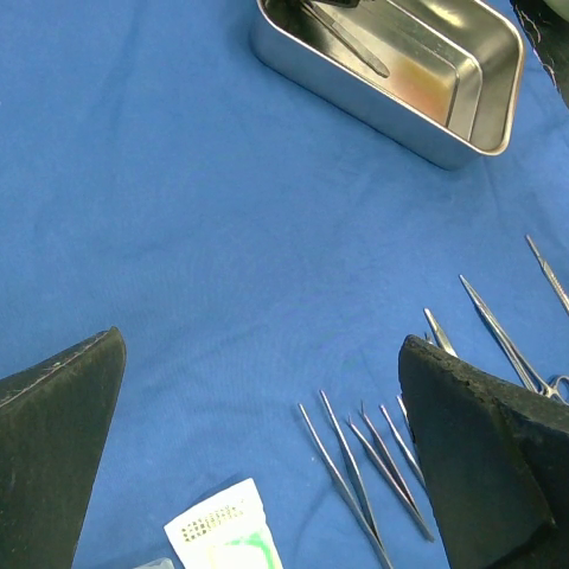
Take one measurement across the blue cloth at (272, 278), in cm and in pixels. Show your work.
Real span ≈ 33.9 cm
Endpoints: (272, 71), (272, 531)
Apparent span = 531 − 71 = 460 px
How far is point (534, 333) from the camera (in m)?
0.412
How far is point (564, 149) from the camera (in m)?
0.479
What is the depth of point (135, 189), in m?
0.314
